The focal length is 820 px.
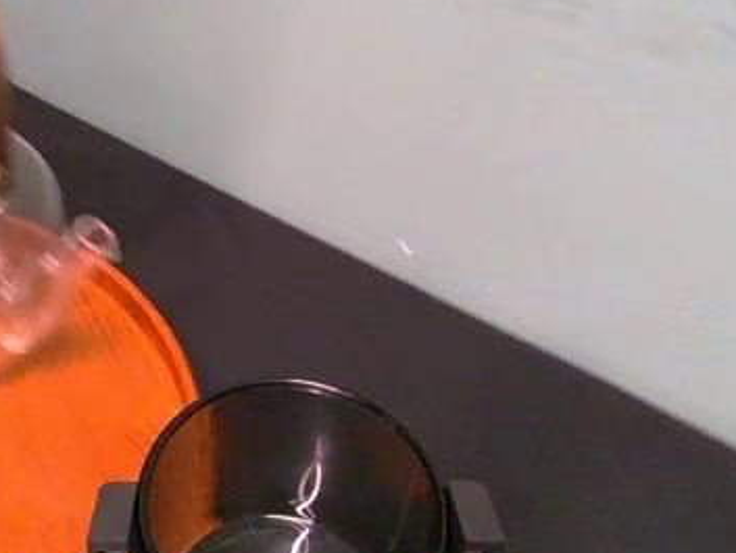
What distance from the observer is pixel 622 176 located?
0.380 m

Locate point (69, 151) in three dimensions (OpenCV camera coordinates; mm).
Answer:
(-190, -80, 504)

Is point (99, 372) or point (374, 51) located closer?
point (99, 372)

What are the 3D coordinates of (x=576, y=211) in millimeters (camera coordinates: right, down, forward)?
(96, -30, 398)

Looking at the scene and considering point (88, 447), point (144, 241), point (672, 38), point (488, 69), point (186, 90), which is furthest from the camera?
point (186, 90)

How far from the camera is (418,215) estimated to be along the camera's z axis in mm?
443

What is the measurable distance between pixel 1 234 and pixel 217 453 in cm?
15.6

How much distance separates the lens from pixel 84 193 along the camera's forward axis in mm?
466

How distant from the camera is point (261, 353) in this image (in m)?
0.383

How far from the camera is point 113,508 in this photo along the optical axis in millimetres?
165

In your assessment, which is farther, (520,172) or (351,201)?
(351,201)

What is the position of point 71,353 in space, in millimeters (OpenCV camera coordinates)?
(-131, 34, 352)

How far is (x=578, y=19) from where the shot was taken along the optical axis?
14.19 inches

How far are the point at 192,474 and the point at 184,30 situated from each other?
34.5cm

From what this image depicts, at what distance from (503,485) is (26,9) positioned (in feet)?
1.423

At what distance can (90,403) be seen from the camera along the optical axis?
0.332 meters

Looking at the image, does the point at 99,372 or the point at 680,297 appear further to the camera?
the point at 680,297

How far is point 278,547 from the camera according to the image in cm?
20.4

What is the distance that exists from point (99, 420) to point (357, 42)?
0.225 meters

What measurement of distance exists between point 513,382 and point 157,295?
7.03 inches

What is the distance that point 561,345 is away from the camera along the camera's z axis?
43.1cm

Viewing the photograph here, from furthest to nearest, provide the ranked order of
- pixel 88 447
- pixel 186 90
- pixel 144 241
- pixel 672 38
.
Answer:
pixel 186 90 > pixel 144 241 > pixel 672 38 > pixel 88 447

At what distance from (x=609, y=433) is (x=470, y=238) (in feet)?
0.378
